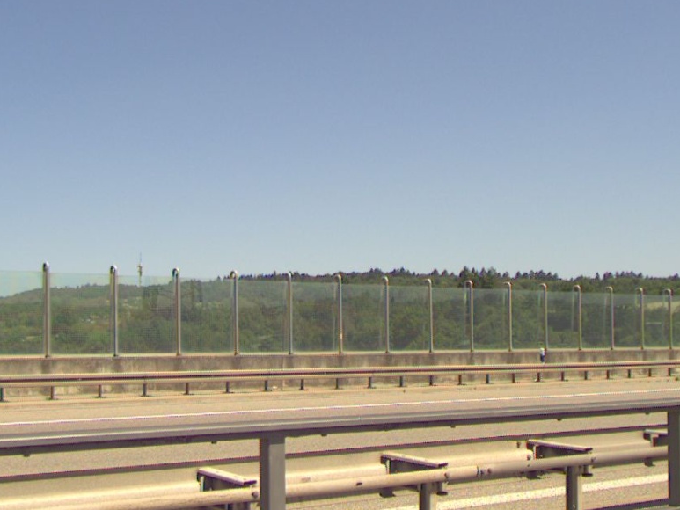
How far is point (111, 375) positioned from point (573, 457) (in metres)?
18.5

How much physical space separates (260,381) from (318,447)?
1482 centimetres

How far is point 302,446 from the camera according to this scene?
37.3 feet

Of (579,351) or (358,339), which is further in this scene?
(579,351)

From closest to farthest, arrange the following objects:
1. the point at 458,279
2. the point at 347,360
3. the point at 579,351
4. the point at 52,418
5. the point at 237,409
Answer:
the point at 52,418 → the point at 237,409 → the point at 347,360 → the point at 458,279 → the point at 579,351

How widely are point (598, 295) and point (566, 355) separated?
4.87 metres

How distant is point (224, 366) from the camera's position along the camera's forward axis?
24843 mm

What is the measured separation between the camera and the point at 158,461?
9812 millimetres

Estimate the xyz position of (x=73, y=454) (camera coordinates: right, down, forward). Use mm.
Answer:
(-3344, 2396, 10461)

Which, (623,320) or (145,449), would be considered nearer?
(145,449)

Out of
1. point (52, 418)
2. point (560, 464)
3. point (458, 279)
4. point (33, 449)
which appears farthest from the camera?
point (458, 279)

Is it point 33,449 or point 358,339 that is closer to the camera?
point 33,449

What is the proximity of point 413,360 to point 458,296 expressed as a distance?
4578 millimetres

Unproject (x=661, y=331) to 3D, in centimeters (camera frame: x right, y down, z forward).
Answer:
(1399, 328, 3979)

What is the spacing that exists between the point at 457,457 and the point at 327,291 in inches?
913

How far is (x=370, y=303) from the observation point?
99.9 feet

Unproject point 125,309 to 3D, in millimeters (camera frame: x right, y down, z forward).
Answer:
(-14709, 3593, 57935)

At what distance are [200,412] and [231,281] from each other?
10.3 meters

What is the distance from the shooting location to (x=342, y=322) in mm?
28958

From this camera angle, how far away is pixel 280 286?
1098 inches

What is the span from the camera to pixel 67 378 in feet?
75.3

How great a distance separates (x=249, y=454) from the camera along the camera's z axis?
34.6 ft

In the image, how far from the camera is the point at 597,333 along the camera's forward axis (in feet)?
122
